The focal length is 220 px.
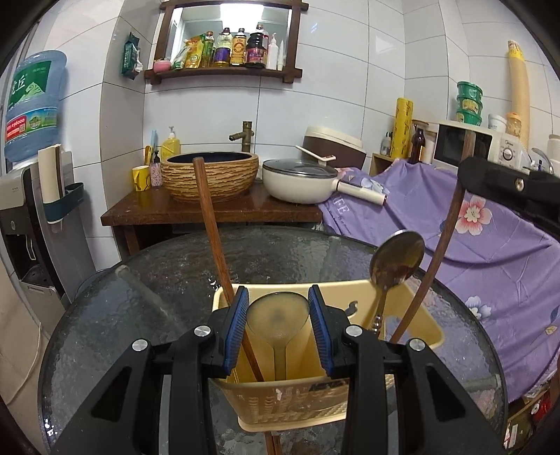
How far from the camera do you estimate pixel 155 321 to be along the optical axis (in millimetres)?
265

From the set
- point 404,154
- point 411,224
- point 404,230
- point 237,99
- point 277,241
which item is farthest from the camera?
point 404,154

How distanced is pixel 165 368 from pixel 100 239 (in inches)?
35.70

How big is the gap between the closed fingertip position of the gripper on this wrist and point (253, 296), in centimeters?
1.8

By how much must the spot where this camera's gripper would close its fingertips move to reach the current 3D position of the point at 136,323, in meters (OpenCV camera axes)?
(-0.216, 0.098, 0.121)

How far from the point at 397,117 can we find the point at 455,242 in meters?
0.759

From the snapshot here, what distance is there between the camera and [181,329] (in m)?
0.262

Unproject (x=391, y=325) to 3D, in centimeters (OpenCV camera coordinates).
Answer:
(18.4, 14.7, 29.6)

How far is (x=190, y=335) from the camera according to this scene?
2.86 inches

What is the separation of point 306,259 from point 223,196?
390mm

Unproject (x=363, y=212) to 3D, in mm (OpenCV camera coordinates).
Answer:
(293, -81, 710)

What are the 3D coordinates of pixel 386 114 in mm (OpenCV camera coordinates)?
(645, -731, 1030)

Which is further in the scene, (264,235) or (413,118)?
(413,118)

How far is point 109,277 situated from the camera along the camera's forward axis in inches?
12.62

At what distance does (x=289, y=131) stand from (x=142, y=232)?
2.726 feet

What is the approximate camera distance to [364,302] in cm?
15.7

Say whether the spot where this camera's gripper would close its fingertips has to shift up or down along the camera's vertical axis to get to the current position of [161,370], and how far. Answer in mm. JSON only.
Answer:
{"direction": "down", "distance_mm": 17}

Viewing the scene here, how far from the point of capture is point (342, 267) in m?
0.439

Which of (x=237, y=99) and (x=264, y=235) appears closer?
(x=264, y=235)

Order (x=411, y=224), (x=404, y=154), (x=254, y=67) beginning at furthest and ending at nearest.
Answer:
(x=404, y=154)
(x=254, y=67)
(x=411, y=224)

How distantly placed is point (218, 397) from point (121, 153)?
3.026 feet

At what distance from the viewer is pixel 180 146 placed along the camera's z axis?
92.3cm

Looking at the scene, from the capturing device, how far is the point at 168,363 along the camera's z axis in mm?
61

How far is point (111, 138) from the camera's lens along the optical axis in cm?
56.3

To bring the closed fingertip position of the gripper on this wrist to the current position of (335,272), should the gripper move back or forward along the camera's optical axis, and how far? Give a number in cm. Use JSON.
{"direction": "forward", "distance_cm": 29.2}

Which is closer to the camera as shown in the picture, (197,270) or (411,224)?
(197,270)

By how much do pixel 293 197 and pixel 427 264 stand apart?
0.505m
